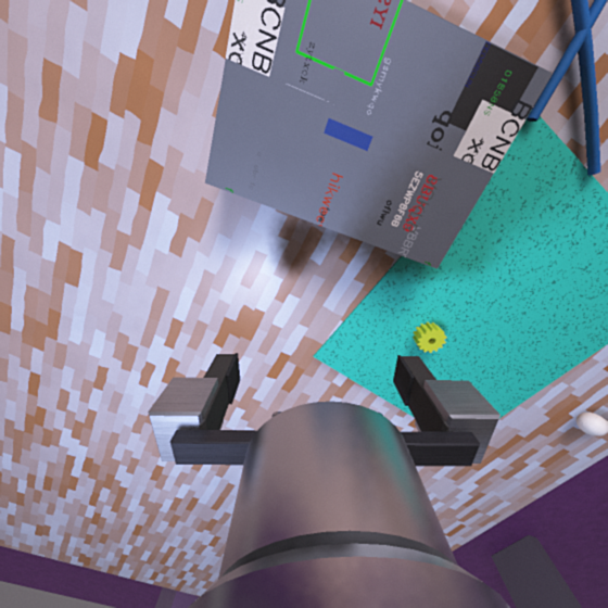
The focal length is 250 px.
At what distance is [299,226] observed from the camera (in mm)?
212

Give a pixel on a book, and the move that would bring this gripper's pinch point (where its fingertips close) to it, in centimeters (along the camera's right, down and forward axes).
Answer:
(366, 117), offset (3.0, -14.8, 1.0)

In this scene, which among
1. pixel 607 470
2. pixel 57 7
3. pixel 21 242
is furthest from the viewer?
pixel 607 470

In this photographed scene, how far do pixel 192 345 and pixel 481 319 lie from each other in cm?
28.7

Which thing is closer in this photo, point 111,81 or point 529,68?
point 529,68

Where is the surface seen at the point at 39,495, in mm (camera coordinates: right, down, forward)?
(-401, 291, 384)

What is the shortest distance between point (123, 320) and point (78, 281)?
51 mm

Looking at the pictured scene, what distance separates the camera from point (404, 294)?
231mm

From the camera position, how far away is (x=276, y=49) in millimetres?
141

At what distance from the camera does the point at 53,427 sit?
0.320m

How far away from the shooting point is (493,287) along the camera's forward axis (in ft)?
0.742

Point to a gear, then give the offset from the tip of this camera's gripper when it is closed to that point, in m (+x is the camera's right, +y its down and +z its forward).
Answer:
[429, 337], offset (0.108, -0.005, 0.091)

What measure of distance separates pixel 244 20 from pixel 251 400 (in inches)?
12.15

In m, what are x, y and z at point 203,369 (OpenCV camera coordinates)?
(-0.110, 0.072, 0.276)

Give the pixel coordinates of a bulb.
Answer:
(592, 423)

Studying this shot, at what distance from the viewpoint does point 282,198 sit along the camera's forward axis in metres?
0.172

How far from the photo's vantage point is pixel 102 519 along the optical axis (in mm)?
407

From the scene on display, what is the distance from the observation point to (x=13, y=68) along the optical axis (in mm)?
174

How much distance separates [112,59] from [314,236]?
18.0 centimetres

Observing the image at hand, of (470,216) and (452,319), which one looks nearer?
(470,216)
